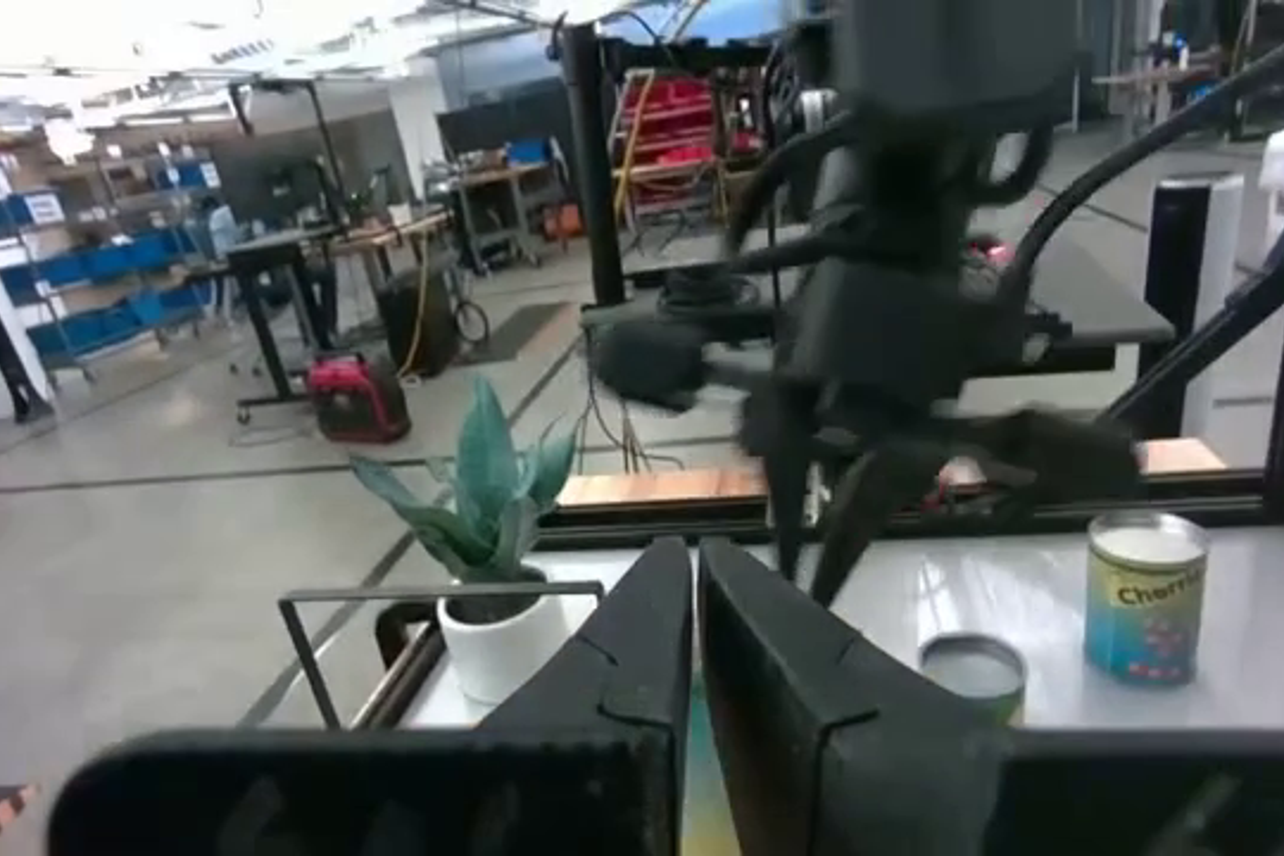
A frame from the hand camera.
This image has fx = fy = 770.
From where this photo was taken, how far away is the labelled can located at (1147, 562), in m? Somewhere near 0.484 metres.
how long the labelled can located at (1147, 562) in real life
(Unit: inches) About 4.5 inches.
